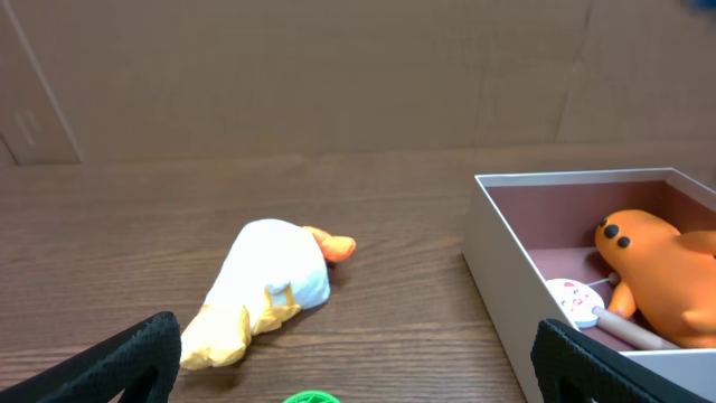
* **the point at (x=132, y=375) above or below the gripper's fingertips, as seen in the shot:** below
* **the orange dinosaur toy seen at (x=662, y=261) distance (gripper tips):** 0.304 meters
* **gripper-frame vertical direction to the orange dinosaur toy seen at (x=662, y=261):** down
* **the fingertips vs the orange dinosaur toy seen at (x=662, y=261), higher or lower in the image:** lower
